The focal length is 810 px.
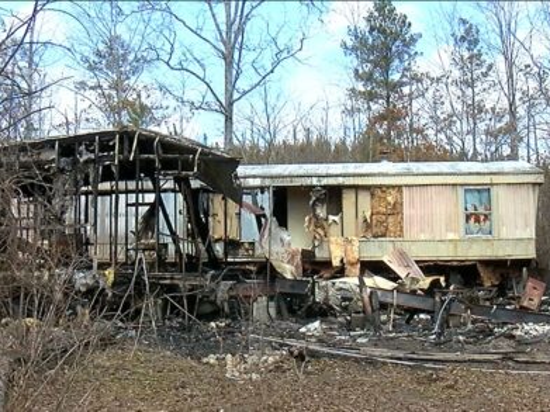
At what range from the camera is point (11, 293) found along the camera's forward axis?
755 cm

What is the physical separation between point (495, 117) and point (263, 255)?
1932 centimetres

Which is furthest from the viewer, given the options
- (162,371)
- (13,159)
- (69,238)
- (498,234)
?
(498,234)

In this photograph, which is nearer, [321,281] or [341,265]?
[321,281]

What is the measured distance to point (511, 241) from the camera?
787 inches

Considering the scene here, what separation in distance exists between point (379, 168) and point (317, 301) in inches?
234

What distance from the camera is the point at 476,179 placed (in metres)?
20.2

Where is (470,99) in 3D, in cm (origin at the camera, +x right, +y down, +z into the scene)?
(853, -467, 3507)

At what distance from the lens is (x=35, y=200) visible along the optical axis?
886 centimetres

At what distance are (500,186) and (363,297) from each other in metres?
7.92

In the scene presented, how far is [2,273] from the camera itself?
22.7 feet

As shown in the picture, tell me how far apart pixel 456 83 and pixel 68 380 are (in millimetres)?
31823

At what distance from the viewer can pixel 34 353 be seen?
18.9 feet

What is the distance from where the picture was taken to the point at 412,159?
3252 cm

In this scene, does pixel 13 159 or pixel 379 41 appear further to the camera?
pixel 379 41

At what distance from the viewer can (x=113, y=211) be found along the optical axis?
606 inches

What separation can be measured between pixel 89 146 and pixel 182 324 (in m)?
3.45

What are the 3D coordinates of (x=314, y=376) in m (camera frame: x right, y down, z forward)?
(0.48, 2.09, 9.95)

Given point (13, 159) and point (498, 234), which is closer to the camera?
point (13, 159)

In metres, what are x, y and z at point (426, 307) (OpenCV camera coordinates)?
(2.61, 1.74, 13.86)

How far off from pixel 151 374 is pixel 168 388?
2.40 ft

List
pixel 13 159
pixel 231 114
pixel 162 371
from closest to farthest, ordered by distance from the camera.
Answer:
1. pixel 13 159
2. pixel 162 371
3. pixel 231 114

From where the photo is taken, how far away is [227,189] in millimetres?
15067
